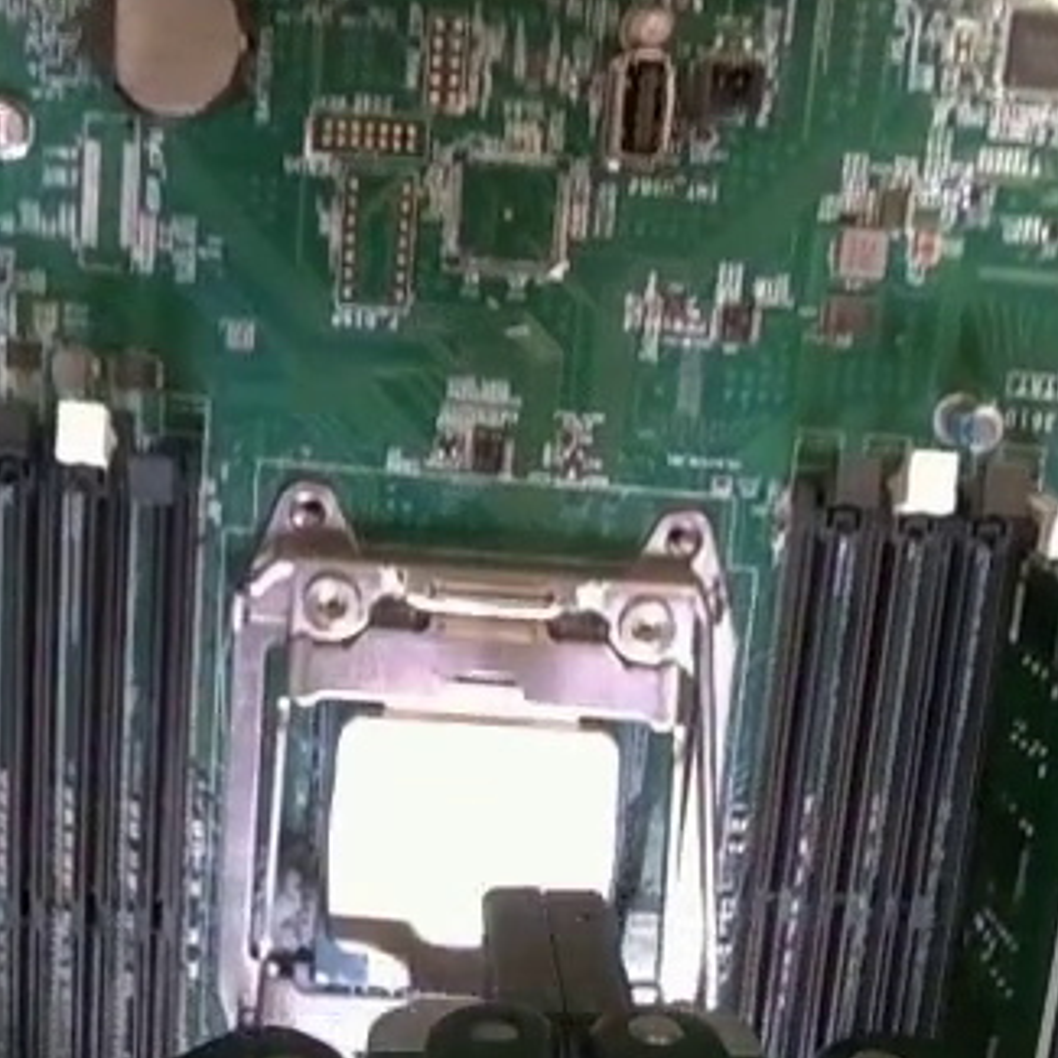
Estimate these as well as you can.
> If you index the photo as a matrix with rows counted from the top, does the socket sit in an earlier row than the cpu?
yes
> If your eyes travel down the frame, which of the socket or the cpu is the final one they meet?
the cpu
